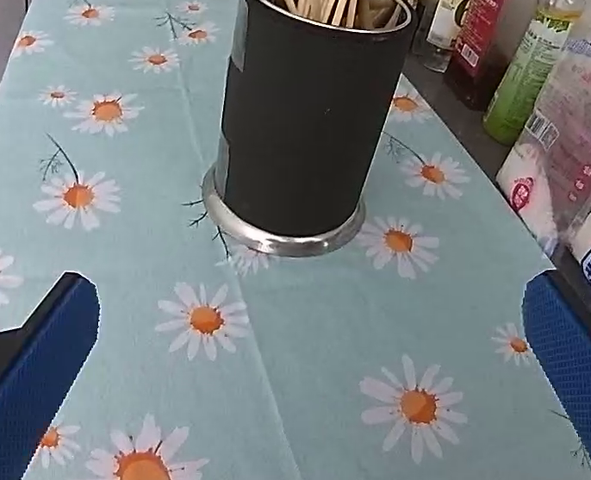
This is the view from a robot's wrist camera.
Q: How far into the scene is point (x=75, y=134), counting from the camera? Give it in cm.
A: Somewhere near 39.8 cm.
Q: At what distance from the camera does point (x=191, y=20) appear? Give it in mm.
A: Estimated at 570 mm.
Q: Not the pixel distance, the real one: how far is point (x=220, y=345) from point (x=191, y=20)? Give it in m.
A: Around 0.418 m, point to point.
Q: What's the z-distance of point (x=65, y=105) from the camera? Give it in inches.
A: It's about 16.6 in away.
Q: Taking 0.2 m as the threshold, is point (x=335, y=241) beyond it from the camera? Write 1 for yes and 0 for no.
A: 1
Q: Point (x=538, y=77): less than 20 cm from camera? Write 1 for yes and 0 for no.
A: 0
